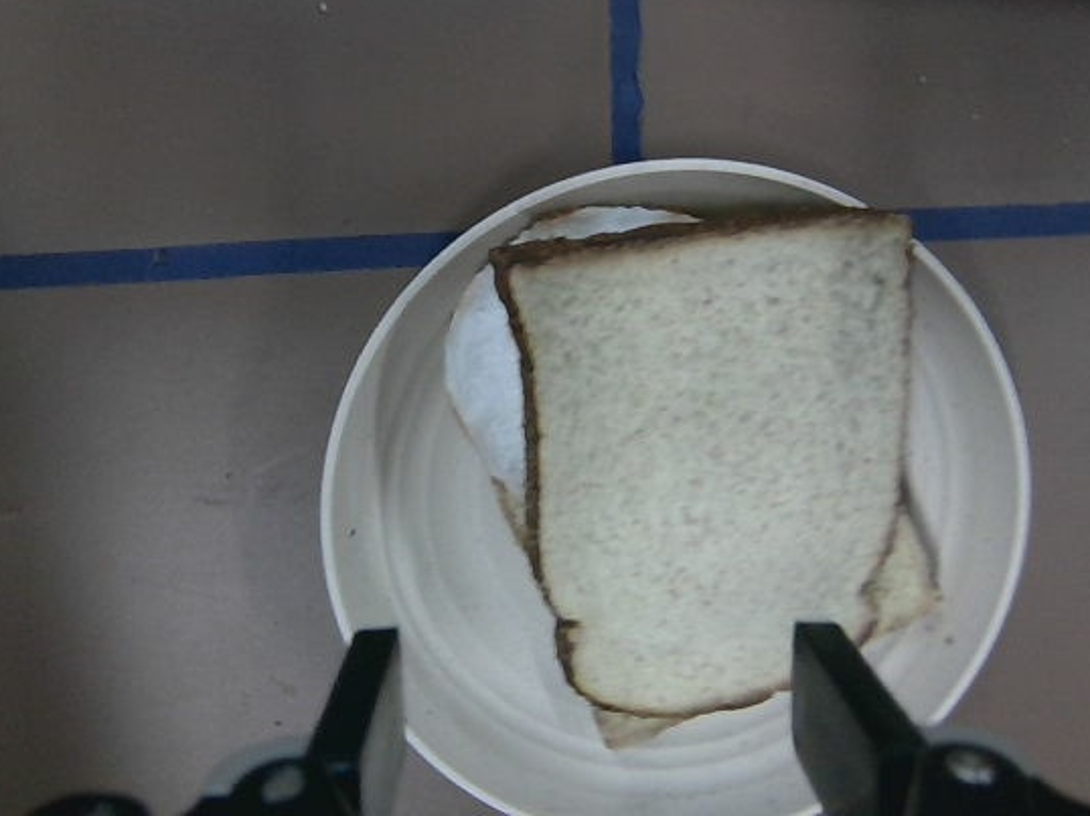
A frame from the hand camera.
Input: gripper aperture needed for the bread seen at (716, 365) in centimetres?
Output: ~10 cm
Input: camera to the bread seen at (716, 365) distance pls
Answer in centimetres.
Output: ~24 cm
